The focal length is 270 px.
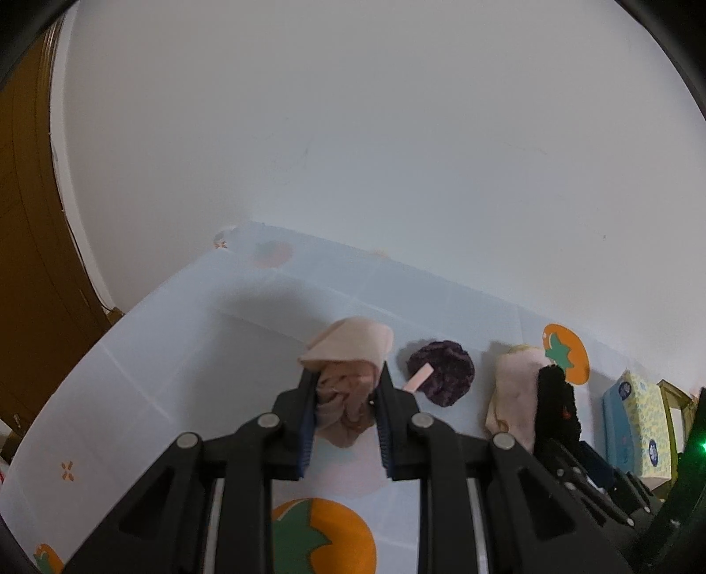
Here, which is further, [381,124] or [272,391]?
[381,124]

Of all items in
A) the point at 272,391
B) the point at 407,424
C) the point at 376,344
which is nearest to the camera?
the point at 407,424

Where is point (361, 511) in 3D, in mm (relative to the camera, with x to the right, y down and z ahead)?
(8, 123, 123)

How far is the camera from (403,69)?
0.176m

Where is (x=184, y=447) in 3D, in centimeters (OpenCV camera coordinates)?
(-4.8, 4.3, 6.0)

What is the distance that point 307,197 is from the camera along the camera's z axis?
0.304m

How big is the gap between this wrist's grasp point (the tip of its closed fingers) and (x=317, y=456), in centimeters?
6.7

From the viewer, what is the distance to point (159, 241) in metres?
0.456

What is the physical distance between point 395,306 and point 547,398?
16.8 centimetres

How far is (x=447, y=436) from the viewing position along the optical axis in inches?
2.63

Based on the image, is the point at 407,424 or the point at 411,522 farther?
the point at 411,522

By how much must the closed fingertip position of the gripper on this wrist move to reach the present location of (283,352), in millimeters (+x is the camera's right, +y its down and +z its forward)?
(-49, 6, 76)

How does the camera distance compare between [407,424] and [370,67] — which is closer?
[407,424]

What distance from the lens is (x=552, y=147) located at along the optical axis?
0.166 meters

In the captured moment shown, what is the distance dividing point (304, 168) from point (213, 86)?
17.9 cm

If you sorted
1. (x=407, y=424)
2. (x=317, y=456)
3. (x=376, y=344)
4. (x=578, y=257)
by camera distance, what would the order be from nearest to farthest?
(x=407, y=424)
(x=376, y=344)
(x=317, y=456)
(x=578, y=257)

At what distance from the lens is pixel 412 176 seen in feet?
0.807

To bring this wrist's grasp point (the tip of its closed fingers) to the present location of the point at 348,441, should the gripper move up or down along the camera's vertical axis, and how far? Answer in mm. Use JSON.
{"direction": "down", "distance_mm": 23}

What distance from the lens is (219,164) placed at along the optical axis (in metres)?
0.309

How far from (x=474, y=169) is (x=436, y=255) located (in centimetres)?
10.8

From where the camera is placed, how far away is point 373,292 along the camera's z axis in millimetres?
278

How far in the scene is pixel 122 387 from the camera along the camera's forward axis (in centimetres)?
14.7

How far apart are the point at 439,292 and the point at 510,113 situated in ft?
0.682

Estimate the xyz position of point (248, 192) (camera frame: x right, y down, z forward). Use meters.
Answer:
(-0.131, -0.144, 0.324)

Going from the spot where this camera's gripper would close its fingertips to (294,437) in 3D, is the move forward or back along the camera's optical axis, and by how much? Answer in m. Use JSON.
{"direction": "back", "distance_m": 0.060}

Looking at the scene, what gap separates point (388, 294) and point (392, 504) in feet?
0.651

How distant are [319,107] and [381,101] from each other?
0.216 feet
